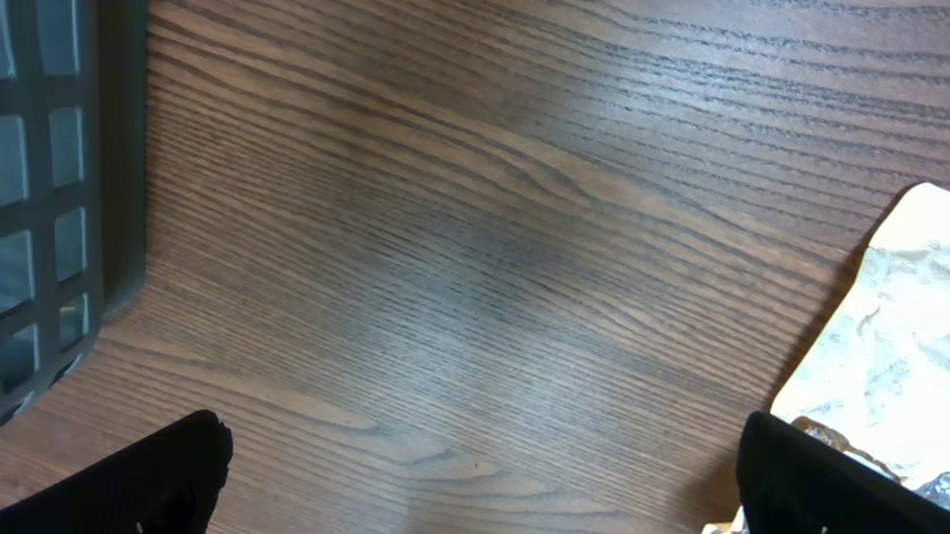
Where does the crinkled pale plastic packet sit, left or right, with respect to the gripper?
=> Right.
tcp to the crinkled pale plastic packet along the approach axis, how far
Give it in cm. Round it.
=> Roughly 8 cm.
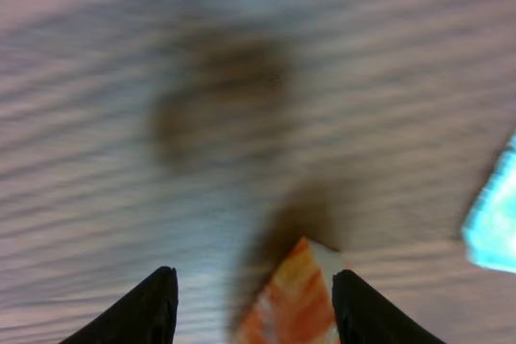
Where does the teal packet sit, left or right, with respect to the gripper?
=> Right.
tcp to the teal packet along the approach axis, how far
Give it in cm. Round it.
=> Roughly 3 cm.
